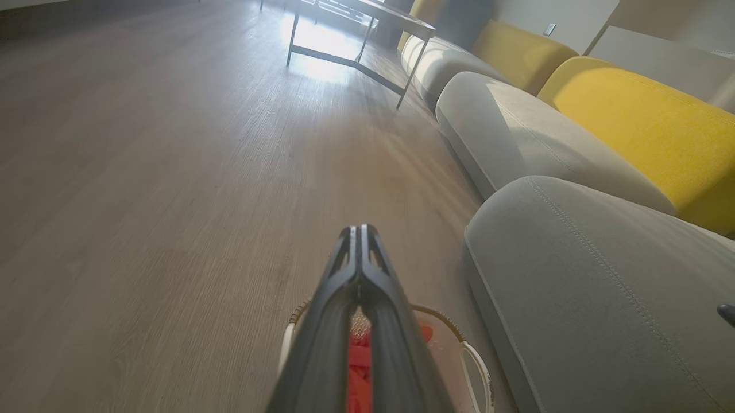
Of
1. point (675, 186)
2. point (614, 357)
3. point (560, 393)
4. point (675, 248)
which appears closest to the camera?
point (614, 357)

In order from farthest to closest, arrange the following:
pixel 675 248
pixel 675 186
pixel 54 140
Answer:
pixel 675 186
pixel 54 140
pixel 675 248

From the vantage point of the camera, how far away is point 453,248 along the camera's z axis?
2.848 feet

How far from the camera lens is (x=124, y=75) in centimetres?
100.3

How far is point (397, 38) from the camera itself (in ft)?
9.745

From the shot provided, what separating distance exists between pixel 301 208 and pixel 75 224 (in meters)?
0.473

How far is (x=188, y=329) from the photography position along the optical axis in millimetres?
469

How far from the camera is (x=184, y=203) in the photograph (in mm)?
667

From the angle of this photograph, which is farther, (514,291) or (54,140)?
(54,140)

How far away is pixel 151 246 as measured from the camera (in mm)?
559

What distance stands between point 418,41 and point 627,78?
144.5 centimetres

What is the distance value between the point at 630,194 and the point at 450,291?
0.646 m

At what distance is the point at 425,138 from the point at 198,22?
1602 mm

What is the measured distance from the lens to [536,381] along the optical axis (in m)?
0.471

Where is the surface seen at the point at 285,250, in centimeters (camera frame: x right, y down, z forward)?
(-18.9, 12.5, 65.9)

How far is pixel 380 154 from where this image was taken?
3.839 ft

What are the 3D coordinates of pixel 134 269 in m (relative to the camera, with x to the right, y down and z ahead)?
(-0.434, 0.137, 0.514)

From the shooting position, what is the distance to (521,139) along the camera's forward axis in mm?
970

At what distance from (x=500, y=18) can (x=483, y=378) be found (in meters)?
3.556

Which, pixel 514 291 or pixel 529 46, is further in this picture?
pixel 529 46

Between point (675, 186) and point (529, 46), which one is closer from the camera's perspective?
point (675, 186)

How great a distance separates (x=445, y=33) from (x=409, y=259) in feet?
8.283

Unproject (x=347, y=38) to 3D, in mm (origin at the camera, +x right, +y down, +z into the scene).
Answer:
(-181, -1559, 2728)
